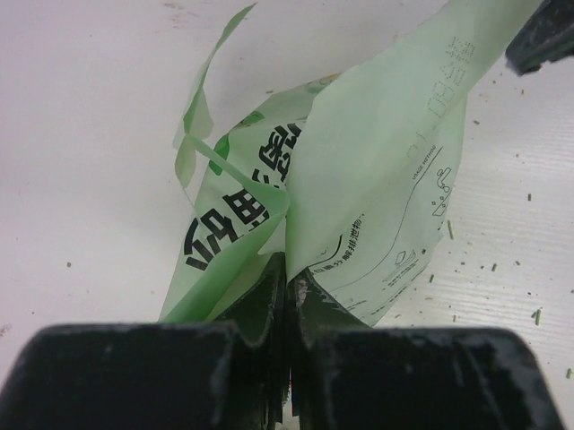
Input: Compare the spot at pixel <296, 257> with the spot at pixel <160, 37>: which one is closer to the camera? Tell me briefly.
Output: Going with the spot at pixel <296, 257>.
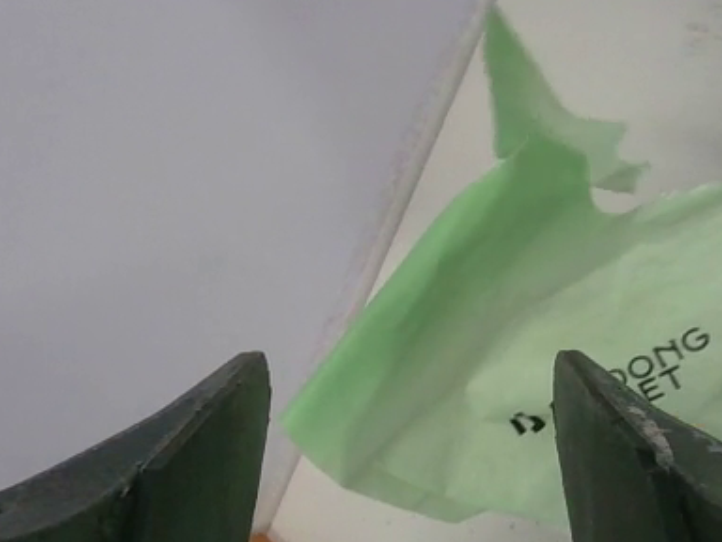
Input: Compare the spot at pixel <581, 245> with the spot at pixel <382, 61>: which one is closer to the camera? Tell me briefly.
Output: Going with the spot at pixel <581, 245>.
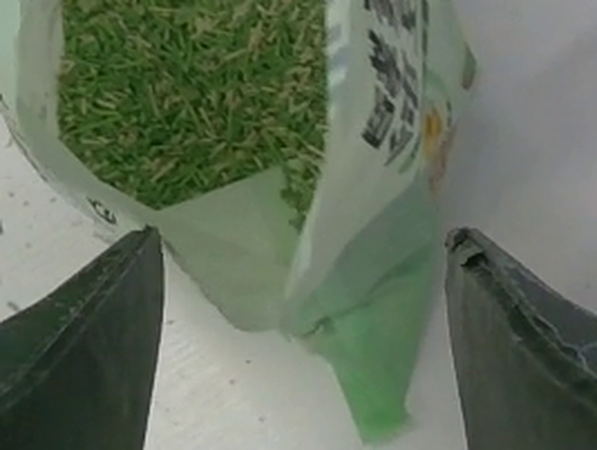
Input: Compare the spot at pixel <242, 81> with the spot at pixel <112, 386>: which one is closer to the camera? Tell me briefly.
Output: Going with the spot at pixel <112, 386>.
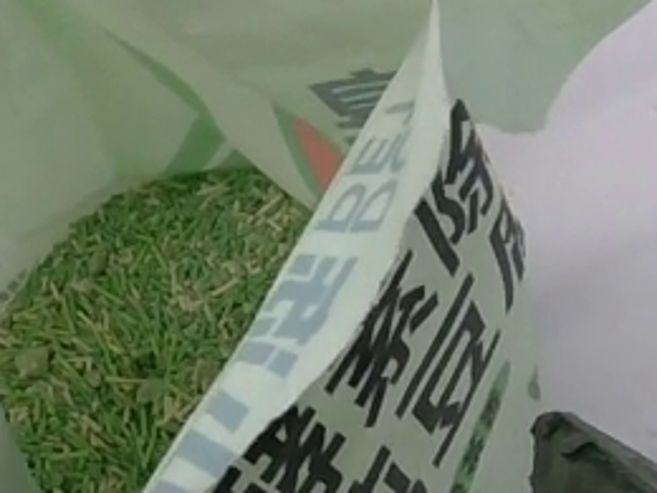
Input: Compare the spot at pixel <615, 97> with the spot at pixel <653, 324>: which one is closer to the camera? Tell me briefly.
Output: Going with the spot at pixel <653, 324>.
